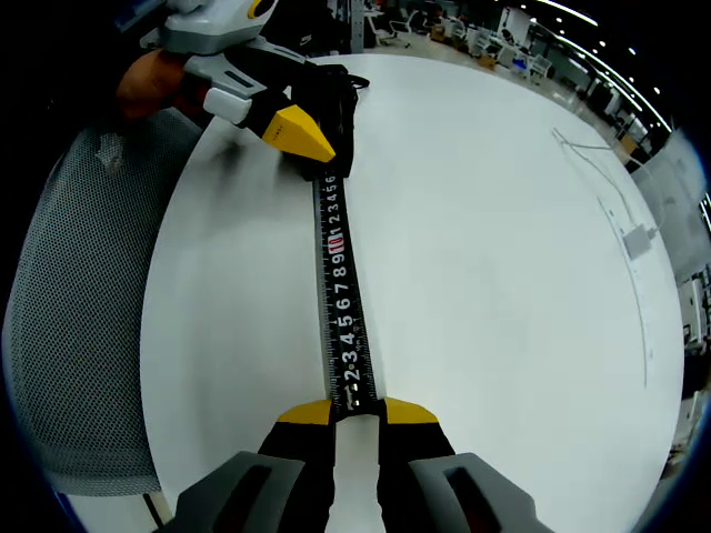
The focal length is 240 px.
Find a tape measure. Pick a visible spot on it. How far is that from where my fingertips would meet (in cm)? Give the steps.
Where the fingertips would meet: at (365, 389), depth: about 12.5 cm
Tape measure: at (351, 380), depth: about 11.0 cm
Ahead = object depth - fingertip depth = 11.0 - 12.5 = -1.5 cm
Right of the fingertips: about -0.8 cm
Down from the fingertips: about -1.3 cm
Straight-line distance = sqrt(ahead^2 + right^2 + down^2) = sqrt((-1.5)^2 + (-0.8)^2 + (-1.3)^2) = 2.1 cm
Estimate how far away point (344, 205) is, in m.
0.157
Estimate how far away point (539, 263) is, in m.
0.159
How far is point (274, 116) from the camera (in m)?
0.120
